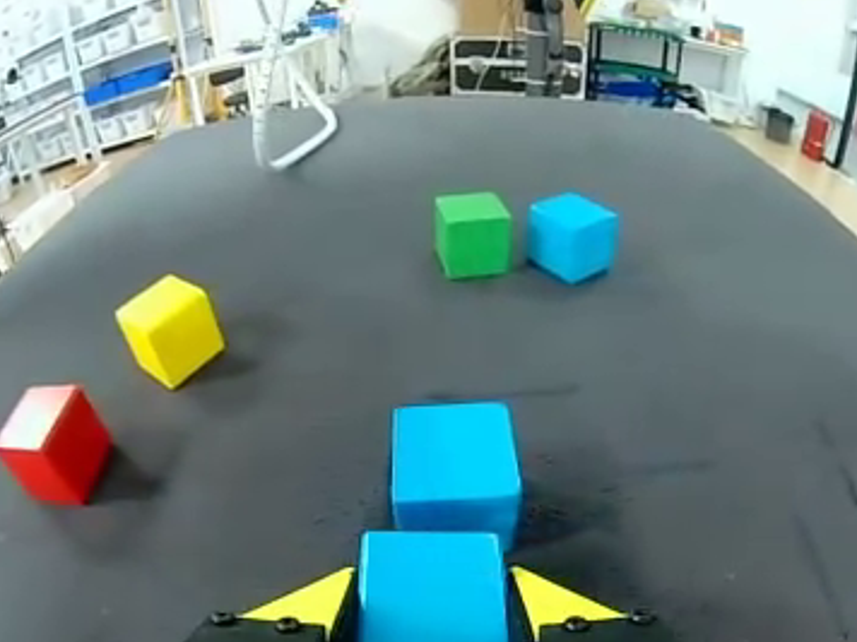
**Tell me how far it is between the yellow cube seen at (172,325) and the blue cube seen at (432,587). Measure in millimeters.**
142 millimeters.

**Would a 20 millimeters slot accommodate the green cube seen at (475,217) widthwise?**
No.

**Estimate the real-world distance between the red cube seen at (54,443) and the green cube seen at (475,217). Measure in millimeters.**
190 millimeters.

